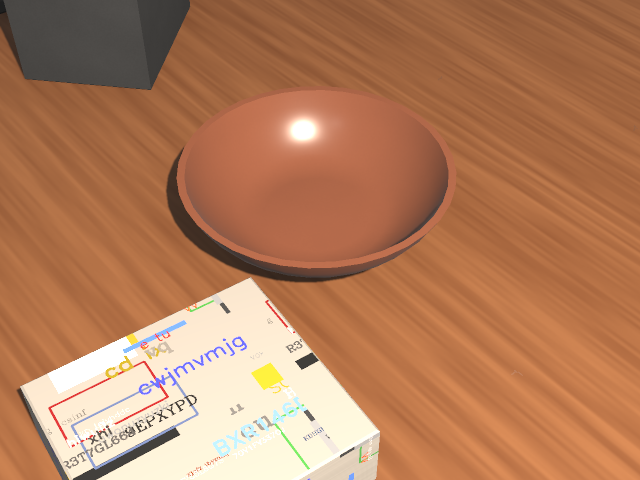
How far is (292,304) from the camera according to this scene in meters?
0.343

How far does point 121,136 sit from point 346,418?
7.93 inches

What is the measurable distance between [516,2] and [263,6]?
14.0cm

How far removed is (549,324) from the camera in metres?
0.336

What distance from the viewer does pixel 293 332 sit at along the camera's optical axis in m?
0.296

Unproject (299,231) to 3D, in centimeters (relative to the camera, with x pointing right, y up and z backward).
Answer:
(-0.8, 0.3, -36.5)

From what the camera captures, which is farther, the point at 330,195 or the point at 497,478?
the point at 330,195

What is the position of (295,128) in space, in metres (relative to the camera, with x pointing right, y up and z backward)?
(-0.011, 0.049, -0.395)

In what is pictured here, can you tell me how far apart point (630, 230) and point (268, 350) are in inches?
6.71

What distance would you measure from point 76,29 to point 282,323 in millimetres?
203

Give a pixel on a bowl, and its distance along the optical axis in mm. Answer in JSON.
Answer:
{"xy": [316, 180], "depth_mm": 387}

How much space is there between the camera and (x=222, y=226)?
1.167ft

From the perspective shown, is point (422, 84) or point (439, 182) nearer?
point (439, 182)

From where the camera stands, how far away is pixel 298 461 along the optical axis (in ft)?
0.859

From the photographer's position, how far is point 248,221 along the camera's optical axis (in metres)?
0.369

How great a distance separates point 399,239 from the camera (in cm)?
35.2

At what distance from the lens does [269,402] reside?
0.907 feet

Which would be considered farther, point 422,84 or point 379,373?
point 422,84
